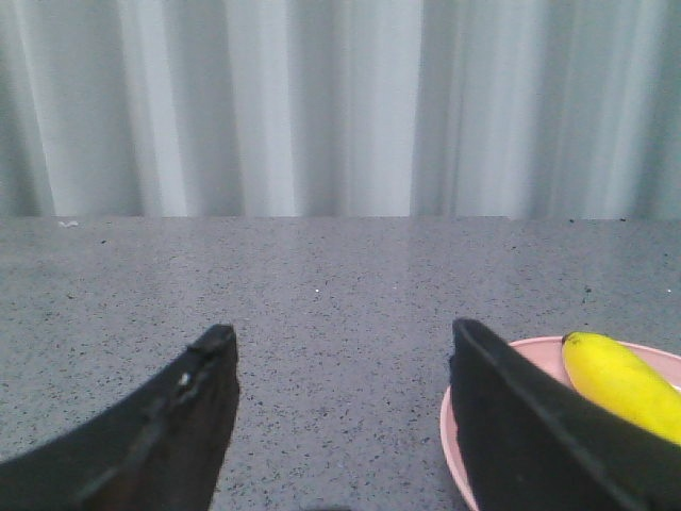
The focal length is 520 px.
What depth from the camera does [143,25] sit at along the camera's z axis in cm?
63.8

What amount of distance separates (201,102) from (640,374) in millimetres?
566

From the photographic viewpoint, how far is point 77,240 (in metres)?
0.626

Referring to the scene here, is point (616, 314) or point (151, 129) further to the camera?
point (151, 129)

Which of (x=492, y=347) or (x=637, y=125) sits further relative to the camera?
(x=637, y=125)

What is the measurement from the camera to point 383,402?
0.358 m

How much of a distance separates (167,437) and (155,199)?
697 millimetres

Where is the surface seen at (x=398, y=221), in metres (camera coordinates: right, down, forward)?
(0.076, -0.017, 0.697)

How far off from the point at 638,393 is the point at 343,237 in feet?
1.294

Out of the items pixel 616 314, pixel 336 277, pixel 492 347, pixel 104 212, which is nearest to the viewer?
pixel 492 347

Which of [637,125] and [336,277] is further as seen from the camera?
[637,125]

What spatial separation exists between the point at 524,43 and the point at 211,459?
0.642 meters

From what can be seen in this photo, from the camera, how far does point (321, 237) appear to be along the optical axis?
2.105 feet

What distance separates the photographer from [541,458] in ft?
0.233

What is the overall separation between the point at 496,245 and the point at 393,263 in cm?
13.7

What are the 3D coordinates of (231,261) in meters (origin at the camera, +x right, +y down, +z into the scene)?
(-0.120, 0.029, 0.574)

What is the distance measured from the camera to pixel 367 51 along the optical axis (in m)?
0.643

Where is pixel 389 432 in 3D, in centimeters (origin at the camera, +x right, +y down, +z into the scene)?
(3.1, 12.5, 33.2)

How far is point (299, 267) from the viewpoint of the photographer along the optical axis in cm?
56.0

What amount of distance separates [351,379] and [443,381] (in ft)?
0.217

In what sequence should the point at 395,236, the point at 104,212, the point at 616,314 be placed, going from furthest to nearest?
the point at 104,212 → the point at 395,236 → the point at 616,314

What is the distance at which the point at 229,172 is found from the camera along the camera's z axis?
709mm

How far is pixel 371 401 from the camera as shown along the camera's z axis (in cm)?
35.9
